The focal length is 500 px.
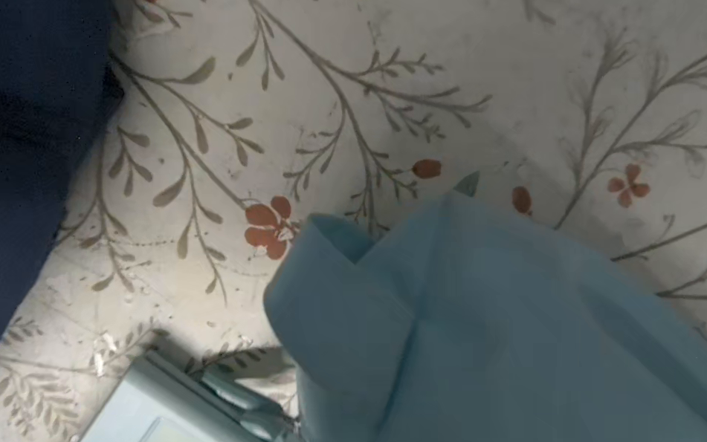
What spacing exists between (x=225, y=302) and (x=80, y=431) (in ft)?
0.216

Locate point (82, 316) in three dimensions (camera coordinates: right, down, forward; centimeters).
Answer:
(-8.7, 2.9, 15.2)

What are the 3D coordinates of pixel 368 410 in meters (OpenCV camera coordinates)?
(0.003, 0.037, 0.103)

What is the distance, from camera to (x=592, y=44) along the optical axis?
0.153 m

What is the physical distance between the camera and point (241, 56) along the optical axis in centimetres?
14.4

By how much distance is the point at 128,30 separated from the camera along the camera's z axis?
140mm

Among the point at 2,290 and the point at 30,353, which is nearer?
the point at 2,290

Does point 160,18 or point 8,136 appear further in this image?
point 160,18

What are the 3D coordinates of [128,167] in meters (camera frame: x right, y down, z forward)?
(-0.068, -0.015, 0.146)

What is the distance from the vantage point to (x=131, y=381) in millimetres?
141

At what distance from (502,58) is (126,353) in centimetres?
14.4

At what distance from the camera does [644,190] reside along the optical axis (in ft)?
0.533

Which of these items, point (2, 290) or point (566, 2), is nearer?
point (2, 290)

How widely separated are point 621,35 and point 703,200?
55 millimetres

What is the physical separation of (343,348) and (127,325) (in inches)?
3.45

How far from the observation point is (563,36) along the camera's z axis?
0.152 meters

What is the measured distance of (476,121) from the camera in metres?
0.154

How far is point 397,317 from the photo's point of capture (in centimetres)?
10.5

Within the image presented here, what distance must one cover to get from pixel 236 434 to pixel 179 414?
0.73 inches

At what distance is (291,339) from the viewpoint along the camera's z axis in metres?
0.102

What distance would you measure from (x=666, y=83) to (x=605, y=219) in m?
0.040
